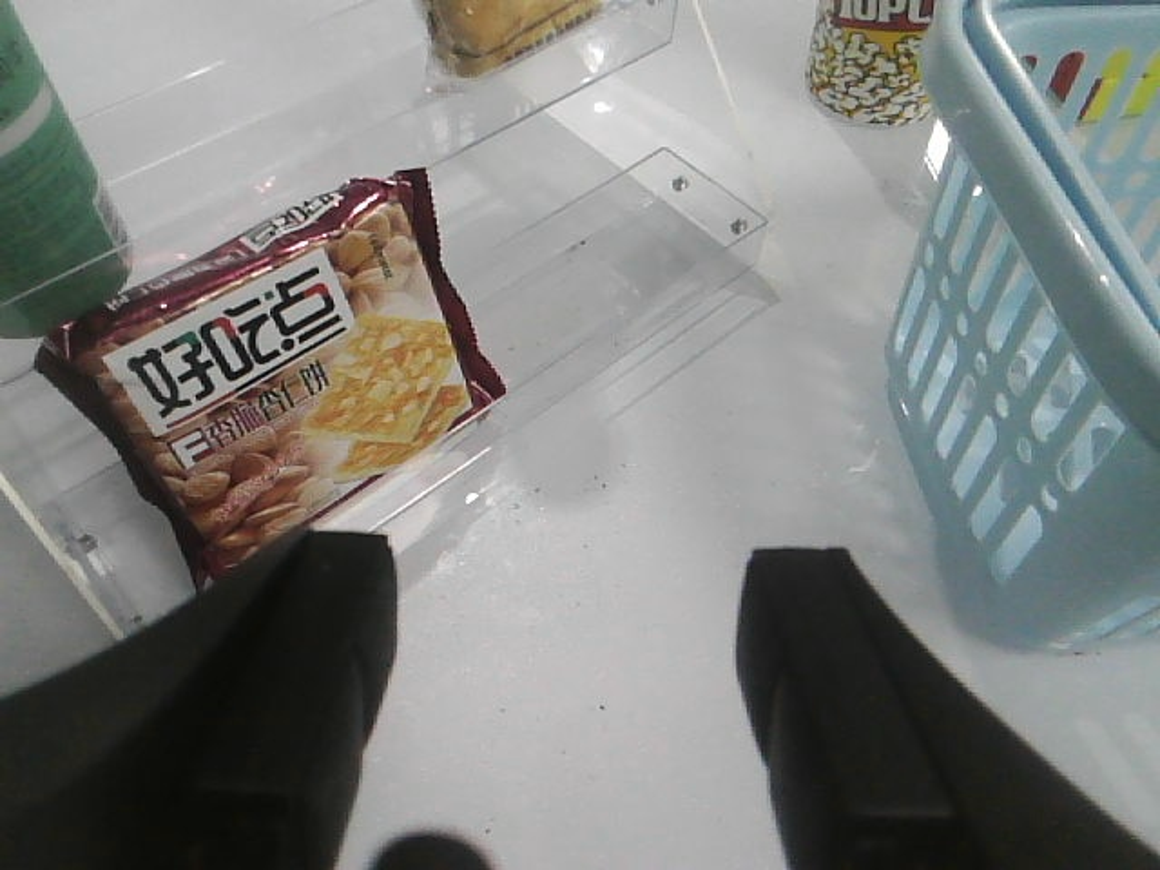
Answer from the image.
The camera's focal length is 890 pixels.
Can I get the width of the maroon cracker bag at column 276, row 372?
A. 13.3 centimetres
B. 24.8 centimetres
A
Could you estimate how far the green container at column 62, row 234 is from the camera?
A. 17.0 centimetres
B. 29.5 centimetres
B
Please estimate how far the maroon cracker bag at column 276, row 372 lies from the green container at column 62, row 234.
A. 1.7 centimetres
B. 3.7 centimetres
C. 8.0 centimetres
C
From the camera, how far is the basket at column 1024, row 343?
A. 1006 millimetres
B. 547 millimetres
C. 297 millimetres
C
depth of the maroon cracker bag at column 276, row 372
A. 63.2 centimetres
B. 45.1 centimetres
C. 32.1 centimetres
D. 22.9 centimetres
C
